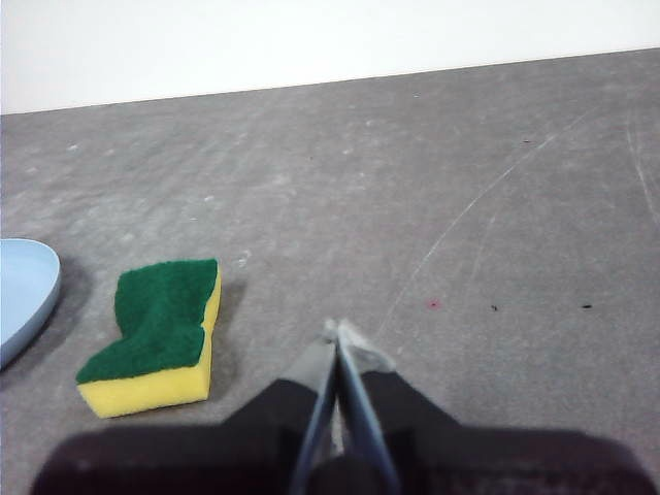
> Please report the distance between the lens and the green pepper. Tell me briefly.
I don't see any green pepper in this image.
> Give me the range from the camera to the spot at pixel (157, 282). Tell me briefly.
The spot at pixel (157, 282) lies at roughly 0.304m from the camera.
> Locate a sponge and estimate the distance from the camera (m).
(158, 332), 0.262m
